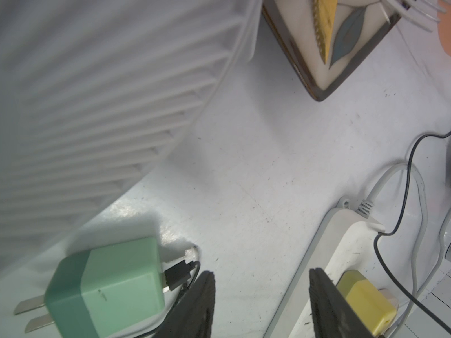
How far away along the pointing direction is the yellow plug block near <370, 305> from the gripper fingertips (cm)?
About 4.5 cm.
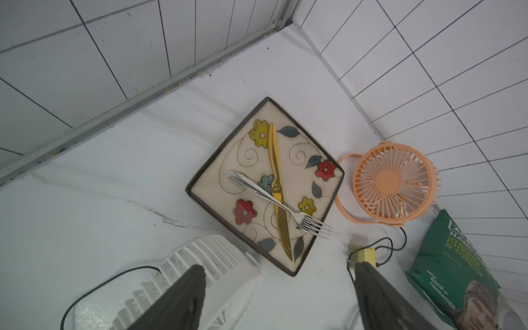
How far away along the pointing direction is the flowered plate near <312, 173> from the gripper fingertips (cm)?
About 24.2 cm.
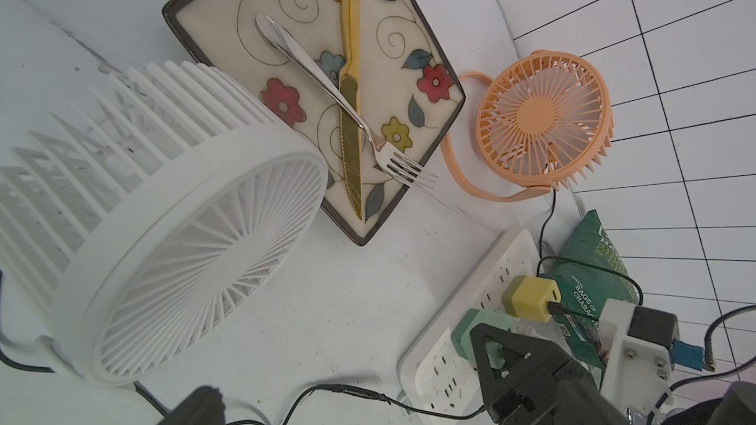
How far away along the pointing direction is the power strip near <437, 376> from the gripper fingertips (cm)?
About 17.2 cm.
